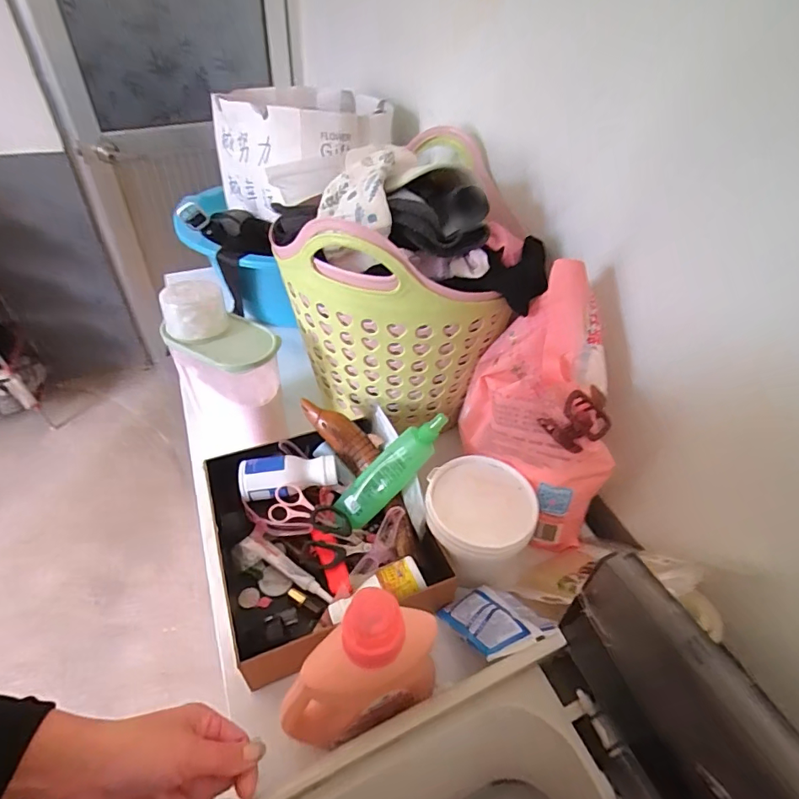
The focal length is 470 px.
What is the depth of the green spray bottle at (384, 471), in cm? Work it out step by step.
Edge pixels: (344, 519), (446, 417)
True span ≈ 18.3 cm
Span in pixels = √((446 − 344)² + (519 − 417)²) = 144 px
Distance from the camera = focal length × true span / span in pixels = 470 × 18.3 / 144 = 59.7 cm
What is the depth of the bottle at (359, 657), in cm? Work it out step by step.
Edge pixels: (418, 609), (315, 748)
True span ≈ 14.1 cm
Span in pixels = √((418 − 315)² + (748 − 609)²) = 173 px
Distance from the camera = focal length × true span / span in pixels = 470 × 14.1 / 173 = 38.3 cm
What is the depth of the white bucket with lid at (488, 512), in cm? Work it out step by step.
Edge pixels: (475, 455), (475, 586)
True span ≈ 16.5 cm
Span in pixels = 586 − 455 = 131 px
Distance from the camera = focal length × true span / span in pixels = 470 × 16.5 / 131 = 59.2 cm
